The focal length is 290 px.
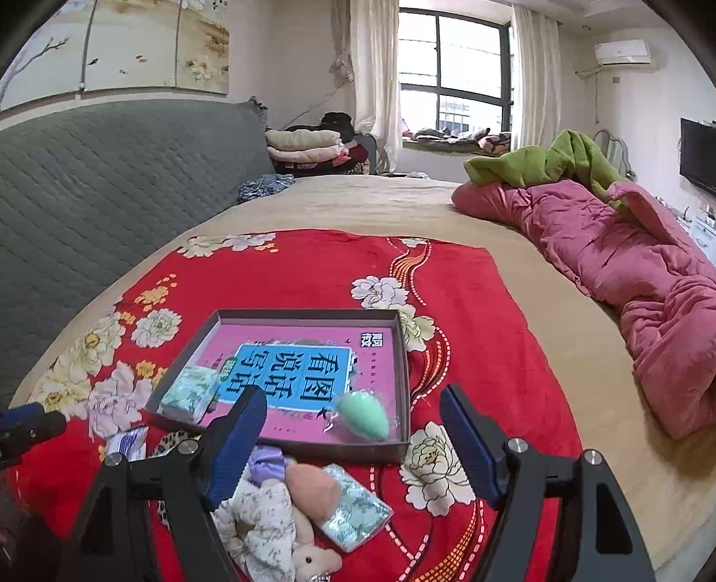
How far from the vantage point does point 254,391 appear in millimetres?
102

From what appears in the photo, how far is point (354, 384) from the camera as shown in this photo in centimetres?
33.2

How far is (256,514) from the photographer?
0.147 metres

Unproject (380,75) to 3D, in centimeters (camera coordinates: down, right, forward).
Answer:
(-199.8, 21.1, 206.1)

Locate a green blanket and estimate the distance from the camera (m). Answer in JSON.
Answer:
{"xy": [551, 161], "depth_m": 0.769}

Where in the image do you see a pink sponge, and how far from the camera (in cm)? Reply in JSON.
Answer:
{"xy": [312, 488], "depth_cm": 17.4}

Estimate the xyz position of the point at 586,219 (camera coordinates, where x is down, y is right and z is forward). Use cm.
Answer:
(-22.8, 67.3, 62.2)

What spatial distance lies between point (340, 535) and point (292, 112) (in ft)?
9.513

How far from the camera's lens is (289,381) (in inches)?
13.21

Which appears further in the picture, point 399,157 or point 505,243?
point 399,157

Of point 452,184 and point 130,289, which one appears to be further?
point 452,184

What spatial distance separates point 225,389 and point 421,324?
300 mm

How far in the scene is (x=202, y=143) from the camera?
1007mm

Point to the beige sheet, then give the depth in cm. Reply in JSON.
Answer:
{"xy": [586, 367], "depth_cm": 33.8}

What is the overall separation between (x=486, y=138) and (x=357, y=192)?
6.701 ft

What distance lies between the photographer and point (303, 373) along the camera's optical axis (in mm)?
350

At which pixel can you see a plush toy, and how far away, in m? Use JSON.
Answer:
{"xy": [275, 521], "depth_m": 0.143}

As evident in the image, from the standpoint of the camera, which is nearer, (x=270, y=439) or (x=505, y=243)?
(x=270, y=439)

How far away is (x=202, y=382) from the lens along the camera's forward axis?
294 millimetres

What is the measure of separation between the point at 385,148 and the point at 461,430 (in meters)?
2.691

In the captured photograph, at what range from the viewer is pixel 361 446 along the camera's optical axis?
0.226 m

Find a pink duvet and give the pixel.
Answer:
(636, 266)
